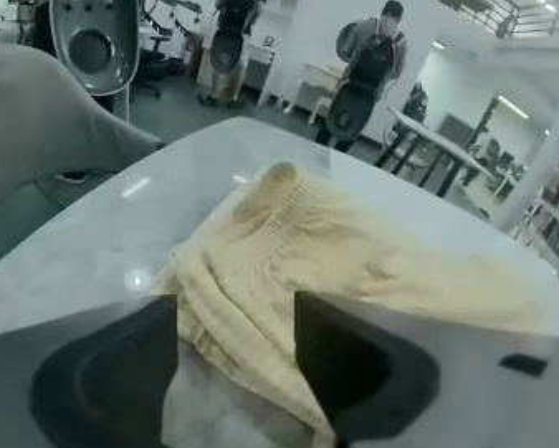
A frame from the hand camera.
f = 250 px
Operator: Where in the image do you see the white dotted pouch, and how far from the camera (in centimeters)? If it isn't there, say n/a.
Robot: n/a
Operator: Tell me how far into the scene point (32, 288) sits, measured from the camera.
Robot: 11 cm.
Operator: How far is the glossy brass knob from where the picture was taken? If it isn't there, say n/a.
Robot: n/a
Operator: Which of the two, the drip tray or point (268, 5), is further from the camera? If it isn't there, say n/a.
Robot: n/a
